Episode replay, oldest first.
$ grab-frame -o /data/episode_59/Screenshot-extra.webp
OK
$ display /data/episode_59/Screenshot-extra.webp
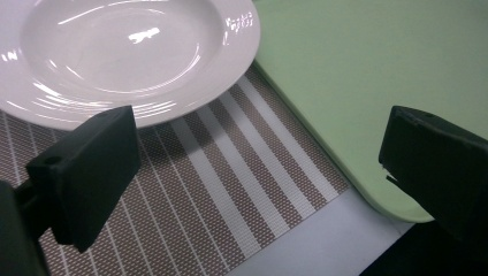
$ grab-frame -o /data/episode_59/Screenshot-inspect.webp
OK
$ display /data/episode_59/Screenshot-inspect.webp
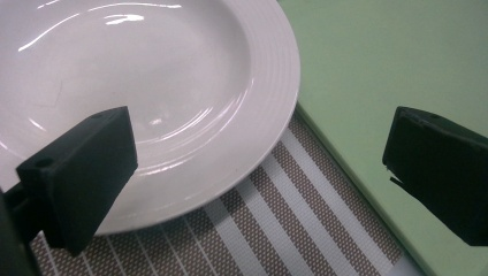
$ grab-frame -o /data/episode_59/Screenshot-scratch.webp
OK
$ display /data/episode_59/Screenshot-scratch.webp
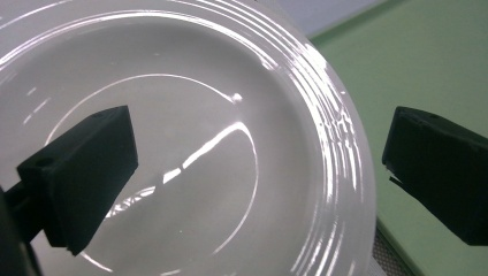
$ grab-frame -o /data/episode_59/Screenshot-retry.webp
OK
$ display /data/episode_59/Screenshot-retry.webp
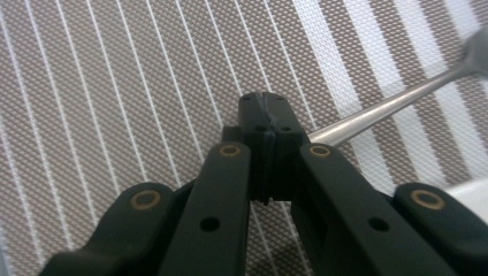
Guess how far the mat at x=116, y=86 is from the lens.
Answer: 105 millimeters.
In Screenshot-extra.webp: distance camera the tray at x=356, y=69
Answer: 245 millimeters.
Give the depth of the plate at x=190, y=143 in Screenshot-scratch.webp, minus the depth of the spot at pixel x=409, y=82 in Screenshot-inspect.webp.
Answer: -74 millimeters.
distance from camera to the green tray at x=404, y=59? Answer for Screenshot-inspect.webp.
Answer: 229 millimeters.
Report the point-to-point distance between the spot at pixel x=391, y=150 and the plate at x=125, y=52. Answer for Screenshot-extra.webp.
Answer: 216 millimeters.
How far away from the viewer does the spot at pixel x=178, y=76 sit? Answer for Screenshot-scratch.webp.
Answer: 157 millimeters.
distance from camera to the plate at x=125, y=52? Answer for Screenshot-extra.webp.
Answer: 215 millimeters.
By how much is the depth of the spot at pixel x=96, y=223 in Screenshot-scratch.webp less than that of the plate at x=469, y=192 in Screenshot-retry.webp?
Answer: 40 millimeters.
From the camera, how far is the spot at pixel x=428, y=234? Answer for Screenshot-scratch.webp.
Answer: 156 millimeters.
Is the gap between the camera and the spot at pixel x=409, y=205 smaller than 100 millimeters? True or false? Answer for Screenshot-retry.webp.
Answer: True.
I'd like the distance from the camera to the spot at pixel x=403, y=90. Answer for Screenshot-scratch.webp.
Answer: 195 millimeters.
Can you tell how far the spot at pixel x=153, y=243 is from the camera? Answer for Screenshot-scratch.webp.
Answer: 123 millimeters.
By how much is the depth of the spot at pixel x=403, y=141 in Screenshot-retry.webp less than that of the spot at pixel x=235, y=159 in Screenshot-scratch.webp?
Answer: 38 millimeters.
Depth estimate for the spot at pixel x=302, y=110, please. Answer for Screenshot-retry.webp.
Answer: 107 millimeters.
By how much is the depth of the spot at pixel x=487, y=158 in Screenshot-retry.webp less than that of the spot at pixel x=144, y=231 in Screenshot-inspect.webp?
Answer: 27 millimeters.
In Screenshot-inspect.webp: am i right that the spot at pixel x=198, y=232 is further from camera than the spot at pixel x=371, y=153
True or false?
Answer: False.
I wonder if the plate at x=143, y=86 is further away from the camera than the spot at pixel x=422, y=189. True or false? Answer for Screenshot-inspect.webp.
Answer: True.
